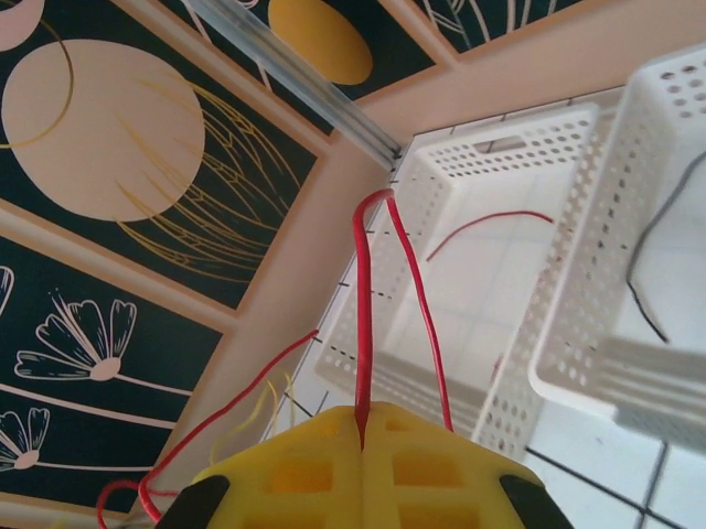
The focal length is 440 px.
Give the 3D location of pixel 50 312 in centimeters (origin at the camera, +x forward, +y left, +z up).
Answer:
(59.2, 41.5, -5.9)

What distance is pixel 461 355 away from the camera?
469 millimetres

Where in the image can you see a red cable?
(363, 321)

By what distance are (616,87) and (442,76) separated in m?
0.217

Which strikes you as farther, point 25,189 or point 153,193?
point 153,193

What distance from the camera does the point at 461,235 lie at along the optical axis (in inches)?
21.98

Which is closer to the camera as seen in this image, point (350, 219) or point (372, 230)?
point (372, 230)

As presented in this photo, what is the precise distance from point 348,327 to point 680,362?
34.0 cm

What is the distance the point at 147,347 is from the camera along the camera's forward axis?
26.08 inches

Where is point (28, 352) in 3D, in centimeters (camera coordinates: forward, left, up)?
(58.2, 43.8, -11.2)

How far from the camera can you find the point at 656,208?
0.379m

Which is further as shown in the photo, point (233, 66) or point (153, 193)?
point (233, 66)

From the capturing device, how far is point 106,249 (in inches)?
24.50

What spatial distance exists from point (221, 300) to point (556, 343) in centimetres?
53.9

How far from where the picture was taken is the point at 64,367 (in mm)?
607

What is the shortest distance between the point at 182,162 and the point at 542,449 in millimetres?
607

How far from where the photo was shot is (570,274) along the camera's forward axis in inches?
12.93

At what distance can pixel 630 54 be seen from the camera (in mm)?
444
